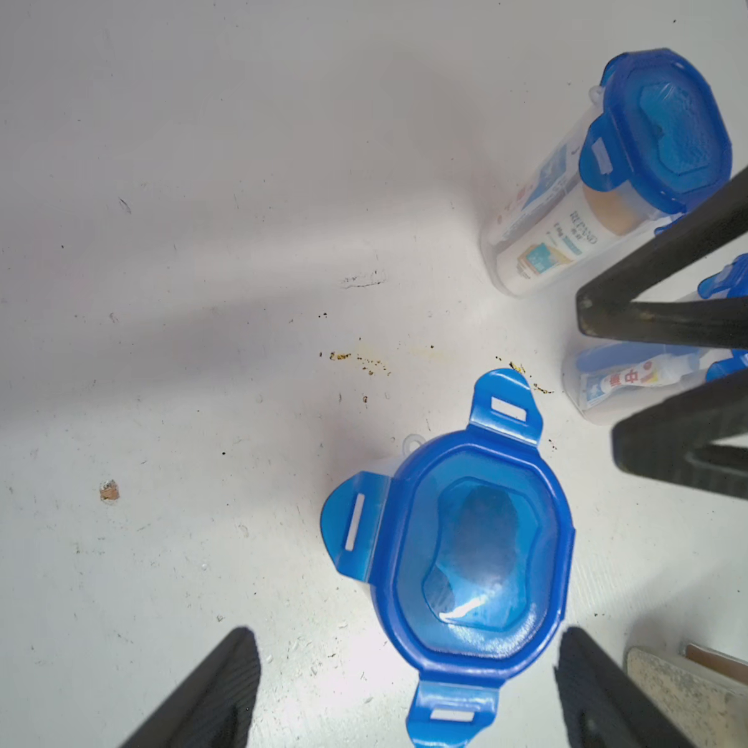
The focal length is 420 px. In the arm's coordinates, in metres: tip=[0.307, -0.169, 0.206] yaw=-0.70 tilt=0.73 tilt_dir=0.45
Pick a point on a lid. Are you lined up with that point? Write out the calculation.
Lid: pixel (658, 144)
Going straight down, the gripper lands at: (289, 539)
Offset right in the image ~ 0.164 m
Offset up in the image ~ 0.197 m
Image right, in the arm's axes = (cos(yaw), sin(yaw)) = (cos(-0.70), sin(-0.70)) = (0.765, -0.644)
Image up, in the arm's axes = (-sin(yaw), cos(yaw)) = (0.644, 0.765)
Move = offset right * image right + offset up * image up = 0.164 * (0.765, -0.644) + 0.197 * (0.644, 0.765) = (0.252, 0.045) m
New position = tip + move = (0.307, -0.169) + (0.252, 0.045) = (0.559, -0.124) m
Distance to move = sqrt(0.252**2 + 0.045**2) = 0.256 m
Lined up (within 0.02 m)? 0.256 >= 0.02, so no
